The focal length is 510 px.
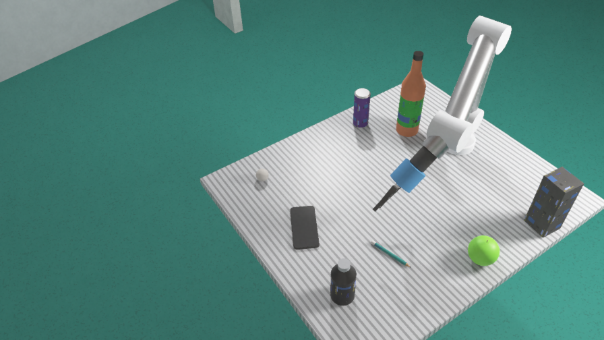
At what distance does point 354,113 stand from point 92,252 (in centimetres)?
148.5

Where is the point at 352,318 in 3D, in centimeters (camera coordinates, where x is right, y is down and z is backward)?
(12.4, 36.7, -126.3)

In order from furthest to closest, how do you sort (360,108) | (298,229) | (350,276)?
(360,108) > (298,229) > (350,276)

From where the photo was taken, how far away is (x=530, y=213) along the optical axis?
1425 millimetres

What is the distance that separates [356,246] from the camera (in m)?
1.415

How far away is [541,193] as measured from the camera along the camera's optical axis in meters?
1.358

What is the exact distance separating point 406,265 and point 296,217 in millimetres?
337

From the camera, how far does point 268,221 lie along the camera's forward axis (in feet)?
4.877

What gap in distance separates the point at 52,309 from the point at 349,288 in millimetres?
1587

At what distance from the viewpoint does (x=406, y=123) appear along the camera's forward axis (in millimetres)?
1684

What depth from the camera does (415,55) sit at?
1528 millimetres

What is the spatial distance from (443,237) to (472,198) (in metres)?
0.179

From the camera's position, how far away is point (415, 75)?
5.153 ft

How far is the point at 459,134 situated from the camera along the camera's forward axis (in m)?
1.269

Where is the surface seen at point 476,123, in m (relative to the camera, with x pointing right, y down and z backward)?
(0.539, -0.143, -1.581)

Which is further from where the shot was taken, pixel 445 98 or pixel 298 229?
pixel 445 98

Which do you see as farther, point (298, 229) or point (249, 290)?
point (249, 290)
